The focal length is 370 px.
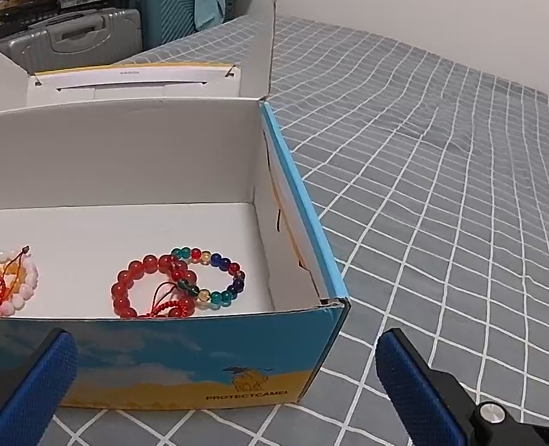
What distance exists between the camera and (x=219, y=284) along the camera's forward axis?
12.33 inches

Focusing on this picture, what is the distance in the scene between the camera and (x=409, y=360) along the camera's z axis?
92mm

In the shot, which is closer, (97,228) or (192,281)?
(192,281)

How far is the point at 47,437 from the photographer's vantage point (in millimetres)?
188

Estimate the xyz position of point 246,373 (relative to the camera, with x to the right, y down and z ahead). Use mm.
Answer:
(-14, 84, 196)

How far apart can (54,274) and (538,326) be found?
480 millimetres

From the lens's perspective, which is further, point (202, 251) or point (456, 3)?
point (456, 3)

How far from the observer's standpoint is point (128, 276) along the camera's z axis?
29.2 cm

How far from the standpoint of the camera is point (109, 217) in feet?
1.175

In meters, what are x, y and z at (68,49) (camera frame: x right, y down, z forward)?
(-0.512, -0.453, 0.766)

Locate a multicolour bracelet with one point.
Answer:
[220,274]

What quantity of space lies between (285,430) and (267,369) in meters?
0.060

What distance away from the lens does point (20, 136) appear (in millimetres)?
297

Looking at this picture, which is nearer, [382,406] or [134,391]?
[134,391]

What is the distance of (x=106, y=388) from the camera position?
18.9 centimetres

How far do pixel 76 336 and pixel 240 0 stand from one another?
1.480 metres

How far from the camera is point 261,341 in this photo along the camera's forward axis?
0.569ft

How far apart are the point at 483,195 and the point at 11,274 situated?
0.627m
